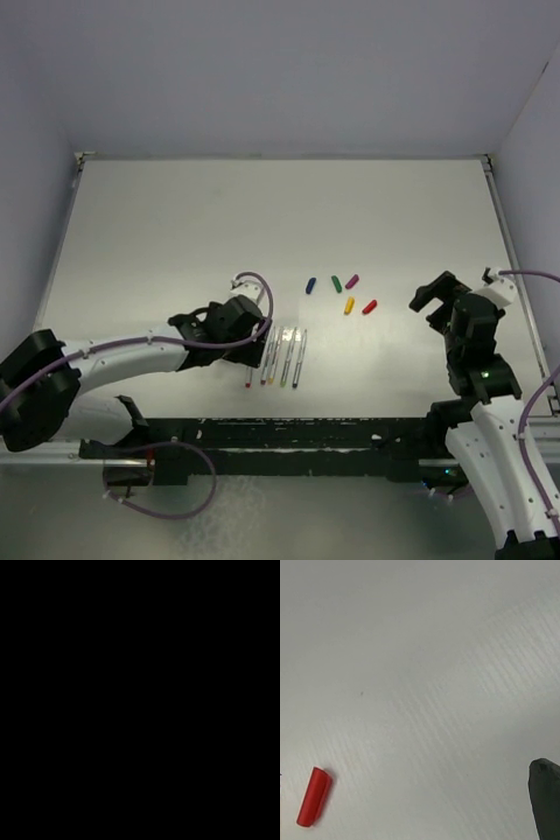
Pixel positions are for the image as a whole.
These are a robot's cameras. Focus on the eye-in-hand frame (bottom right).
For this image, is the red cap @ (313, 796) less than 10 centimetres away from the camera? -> No.
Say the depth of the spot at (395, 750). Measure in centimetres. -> About 28.3 centimetres.
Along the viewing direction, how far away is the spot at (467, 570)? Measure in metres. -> About 0.293 metres.
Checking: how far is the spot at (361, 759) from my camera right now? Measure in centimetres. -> About 29.1 centimetres.
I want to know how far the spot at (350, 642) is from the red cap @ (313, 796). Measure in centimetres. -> About 11.5 centimetres.
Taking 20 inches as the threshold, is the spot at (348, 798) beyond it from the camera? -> No.
